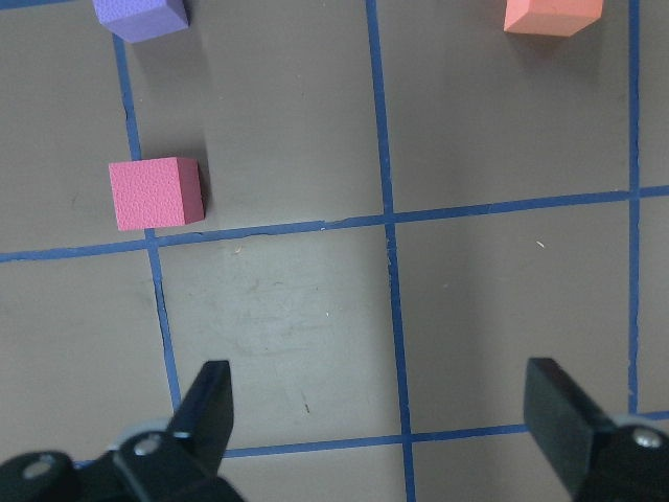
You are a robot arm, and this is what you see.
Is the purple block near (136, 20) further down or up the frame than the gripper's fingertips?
up
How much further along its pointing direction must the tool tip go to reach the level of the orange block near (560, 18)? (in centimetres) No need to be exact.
29 cm
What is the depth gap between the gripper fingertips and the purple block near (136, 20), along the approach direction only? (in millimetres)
291 mm
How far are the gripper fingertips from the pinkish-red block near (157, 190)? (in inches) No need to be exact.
13 in
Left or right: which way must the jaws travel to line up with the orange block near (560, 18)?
right
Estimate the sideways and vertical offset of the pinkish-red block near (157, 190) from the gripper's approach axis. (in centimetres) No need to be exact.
left by 18 cm, up by 3 cm
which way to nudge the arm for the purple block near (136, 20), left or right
left
